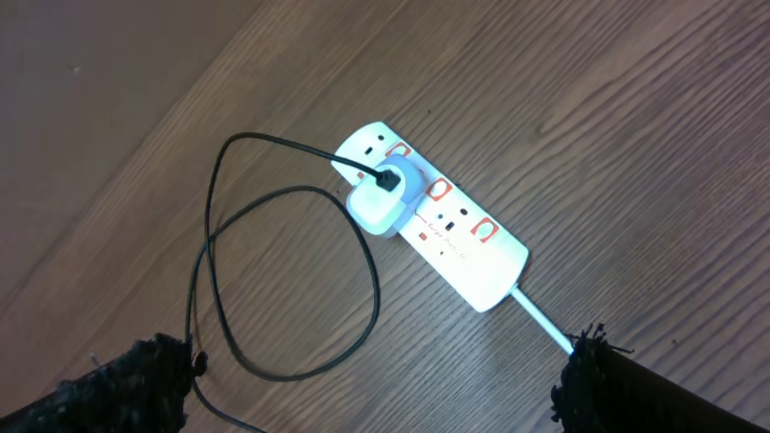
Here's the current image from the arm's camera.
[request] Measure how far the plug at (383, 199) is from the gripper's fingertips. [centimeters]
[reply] 23.7
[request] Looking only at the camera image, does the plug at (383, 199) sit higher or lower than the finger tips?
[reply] higher
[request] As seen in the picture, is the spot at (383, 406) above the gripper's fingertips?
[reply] no
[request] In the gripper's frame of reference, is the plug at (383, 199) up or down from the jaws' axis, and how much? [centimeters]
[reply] down: 5.3
